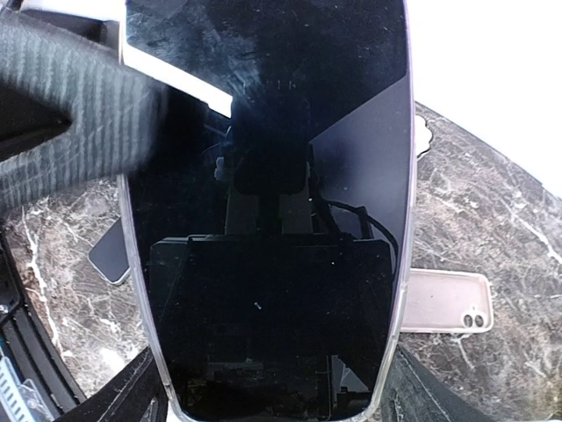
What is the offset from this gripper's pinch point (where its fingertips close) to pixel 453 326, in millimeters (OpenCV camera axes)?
(210, 81, 196)

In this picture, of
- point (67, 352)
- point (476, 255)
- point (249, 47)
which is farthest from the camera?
point (476, 255)

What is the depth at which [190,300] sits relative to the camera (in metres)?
0.07

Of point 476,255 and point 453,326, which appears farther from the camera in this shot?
point 476,255

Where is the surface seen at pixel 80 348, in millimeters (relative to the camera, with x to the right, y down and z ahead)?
(-228, 161, 281)

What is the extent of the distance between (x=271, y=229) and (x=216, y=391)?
0.168 feet

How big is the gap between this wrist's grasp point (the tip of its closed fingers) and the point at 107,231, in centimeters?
34.7

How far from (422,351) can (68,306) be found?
0.43 metres

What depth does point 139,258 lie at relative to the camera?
0.07 metres

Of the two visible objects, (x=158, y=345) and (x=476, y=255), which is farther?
(x=476, y=255)

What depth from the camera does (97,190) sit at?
0.41 meters

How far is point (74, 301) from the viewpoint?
0.31 metres

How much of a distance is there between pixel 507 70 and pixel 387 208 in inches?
21.28

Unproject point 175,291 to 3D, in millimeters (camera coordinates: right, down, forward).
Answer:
(-24, 20, 70)

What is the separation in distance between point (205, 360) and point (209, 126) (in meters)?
0.06

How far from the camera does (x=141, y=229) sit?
0.215 ft

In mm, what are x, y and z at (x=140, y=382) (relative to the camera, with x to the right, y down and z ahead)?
(-35, 45, 65)

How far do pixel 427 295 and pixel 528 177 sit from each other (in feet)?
1.17

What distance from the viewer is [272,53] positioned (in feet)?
0.18

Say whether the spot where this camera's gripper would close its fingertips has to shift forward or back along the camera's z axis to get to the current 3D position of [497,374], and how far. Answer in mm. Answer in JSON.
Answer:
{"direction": "forward", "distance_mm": 160}

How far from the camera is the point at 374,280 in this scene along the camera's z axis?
68 millimetres

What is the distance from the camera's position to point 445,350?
0.915 ft

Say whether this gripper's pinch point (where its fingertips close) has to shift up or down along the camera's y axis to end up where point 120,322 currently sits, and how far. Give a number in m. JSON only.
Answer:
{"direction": "down", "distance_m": 0.076}

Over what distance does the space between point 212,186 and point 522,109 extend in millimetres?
590

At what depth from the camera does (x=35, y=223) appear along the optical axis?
0.38 m

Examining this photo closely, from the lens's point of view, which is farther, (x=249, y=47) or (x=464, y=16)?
(x=464, y=16)

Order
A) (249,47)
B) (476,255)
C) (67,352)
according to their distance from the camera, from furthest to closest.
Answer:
(476,255) > (67,352) > (249,47)
